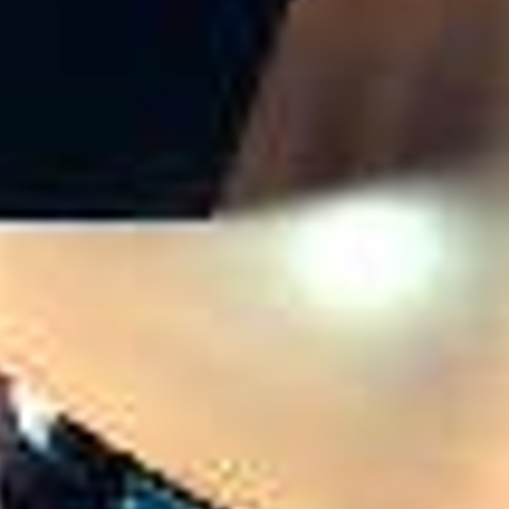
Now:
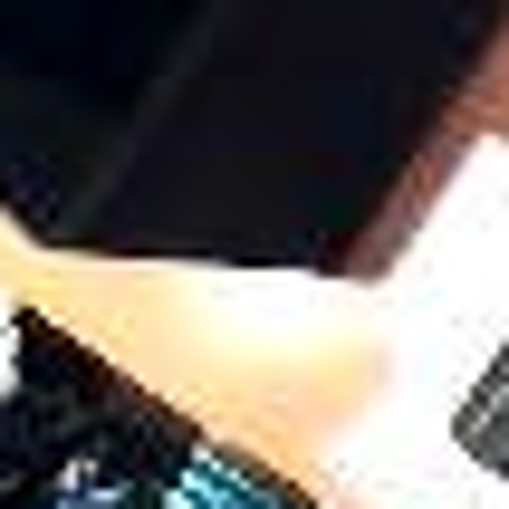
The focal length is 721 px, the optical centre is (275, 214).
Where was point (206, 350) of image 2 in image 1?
[99, 347]
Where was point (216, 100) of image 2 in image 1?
out of view
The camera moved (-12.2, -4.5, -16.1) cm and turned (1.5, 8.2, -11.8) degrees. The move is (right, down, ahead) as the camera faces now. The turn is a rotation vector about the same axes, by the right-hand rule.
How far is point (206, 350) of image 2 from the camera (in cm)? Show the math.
Match in image 1: (99, 347)
Lens distortion: small
Corrected for the turn = (99, 347) rotated by (-1.5, -8.2, 11.8) degrees = (-43, 322)
Disparity in x = -43 - 206 = -249 px
Pixels from centre = -43 - 275 = -318 px
Depth = (focal length · move right - pixels from centre · move ahead) / disparity = (721 · (-12.2) - (-318) · (-16.1)) / (-249) = (-8796.2 - 5119.8) / (-249) = -13916 / (-249) = 55.9 cm
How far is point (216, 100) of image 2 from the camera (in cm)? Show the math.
Match in image 1: out of view, so can't triangulate
Estimated depth ≈ 27.5 cm
